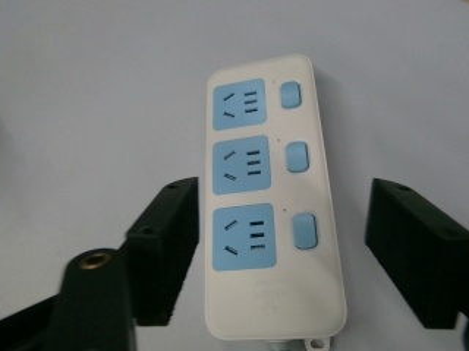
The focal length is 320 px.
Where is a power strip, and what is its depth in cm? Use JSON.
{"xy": [274, 294], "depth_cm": 15.6}
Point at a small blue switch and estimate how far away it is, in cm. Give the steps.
Pixel: (305, 223)
Opposite edges: (305, 214), (305, 249)
Span in pixels = 249 - 214 = 35 px
Real span ~ 1.8 cm
Distance from the camera = focal length * real span / span in pixels = 320 * 1.8 / 35 = 16.5 cm
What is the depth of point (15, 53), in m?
0.332
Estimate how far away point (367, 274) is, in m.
0.175
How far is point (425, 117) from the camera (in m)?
0.199
